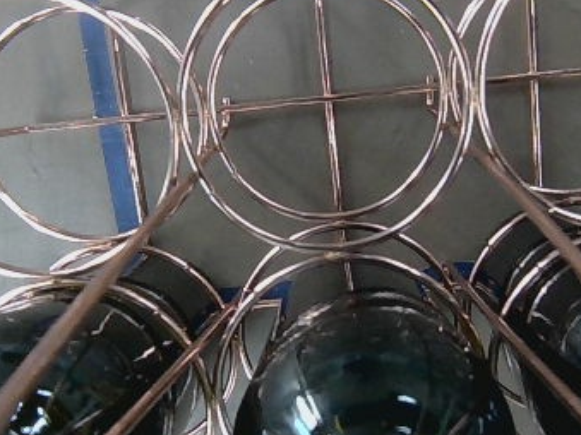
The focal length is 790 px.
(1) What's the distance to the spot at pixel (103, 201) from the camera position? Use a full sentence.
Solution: Seen from the camera, the spot at pixel (103, 201) lies at a depth of 14.2 inches.
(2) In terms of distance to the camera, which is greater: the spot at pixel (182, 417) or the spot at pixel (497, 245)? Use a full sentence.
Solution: Depth comparison of the spot at pixel (182, 417) and the spot at pixel (497, 245): the farther is the spot at pixel (497, 245).
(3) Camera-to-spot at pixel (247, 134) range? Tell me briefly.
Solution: The spot at pixel (247, 134) sits 13.9 inches from the camera.
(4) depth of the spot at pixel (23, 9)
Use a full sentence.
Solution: The range from the camera to the spot at pixel (23, 9) is 13.7 inches.
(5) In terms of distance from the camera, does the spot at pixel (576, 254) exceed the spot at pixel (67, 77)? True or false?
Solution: false
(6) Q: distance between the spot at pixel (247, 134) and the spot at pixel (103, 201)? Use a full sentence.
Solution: A straight line from the spot at pixel (247, 134) to the spot at pixel (103, 201) would be 2.8 inches long.
